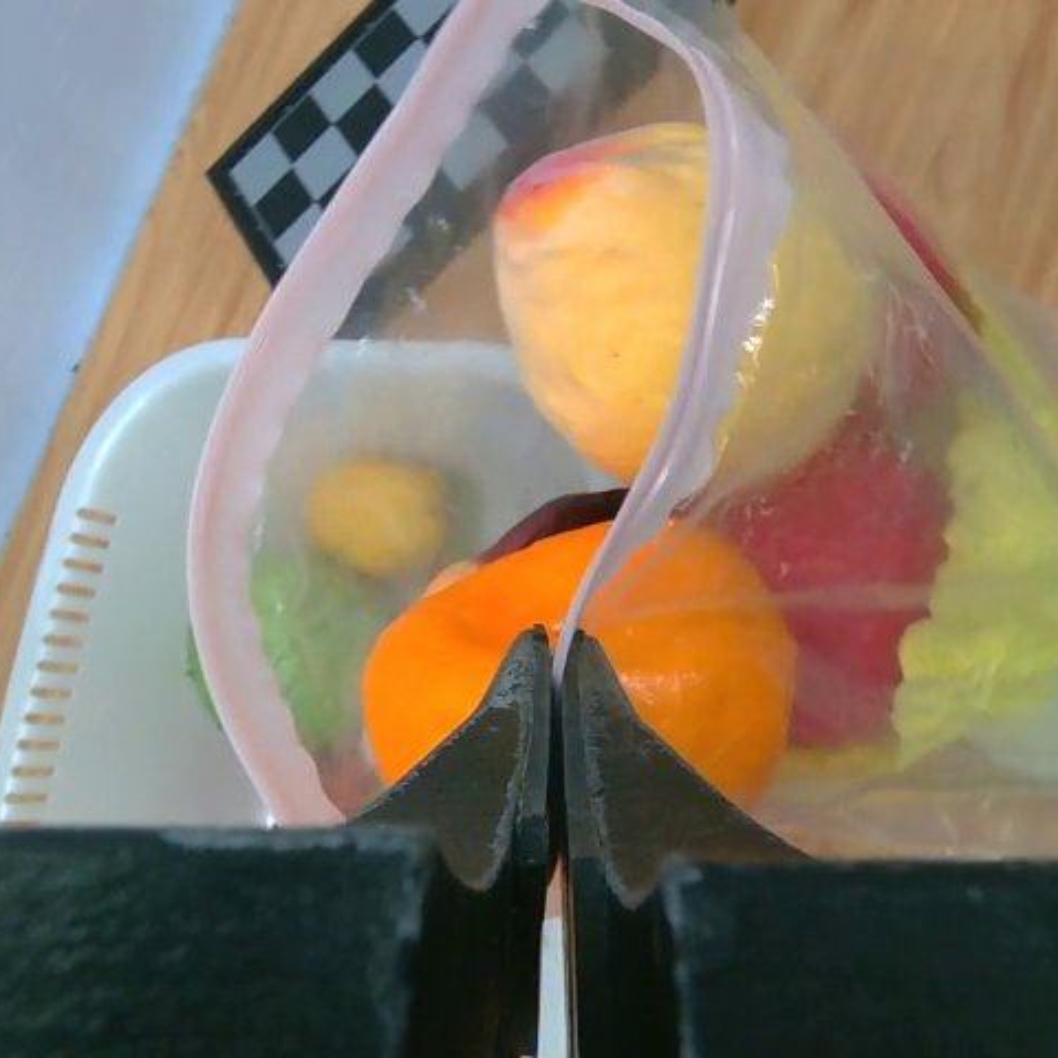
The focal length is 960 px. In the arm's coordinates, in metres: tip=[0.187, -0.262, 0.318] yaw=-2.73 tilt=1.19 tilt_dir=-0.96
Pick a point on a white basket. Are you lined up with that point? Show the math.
White basket: at (113, 754)
Going straight down, the gripper lands at: (863, 735)
Error right in the picture ≈ -0.331 m
Error up in the picture ≈ -0.011 m
Picture right, in the arm's axes = (cos(yaw), sin(yaw)) = (cos(-2.73), sin(-2.73)) = (-0.916, -0.400)
Picture up, in the arm's axes = (-sin(yaw), cos(yaw)) = (0.400, -0.916)
Move = error right × picture right + error up × picture up = -0.331 × (-0.916, -0.400) + (-0.011) × (0.400, -0.916) = (0.299, 0.142) m
Goal = tip + move = (0.187, -0.262) + (0.299, 0.142) = (0.486, -0.120) m
Length of the move = √(0.299² + 0.142²) = 0.331 m
Lined up (within 0.02 m)? 0.331 ≥ 0.02, so no
